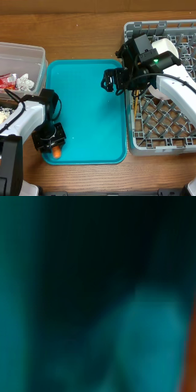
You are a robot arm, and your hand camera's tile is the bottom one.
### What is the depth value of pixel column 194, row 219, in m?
0.057 m from the camera.

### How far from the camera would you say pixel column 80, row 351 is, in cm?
8.0 cm.

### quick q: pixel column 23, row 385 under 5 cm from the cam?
no

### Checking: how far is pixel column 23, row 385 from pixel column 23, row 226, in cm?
Around 3.9 cm, point to point.

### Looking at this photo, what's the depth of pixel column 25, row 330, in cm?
8.0 cm or so.

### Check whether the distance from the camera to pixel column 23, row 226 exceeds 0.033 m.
yes

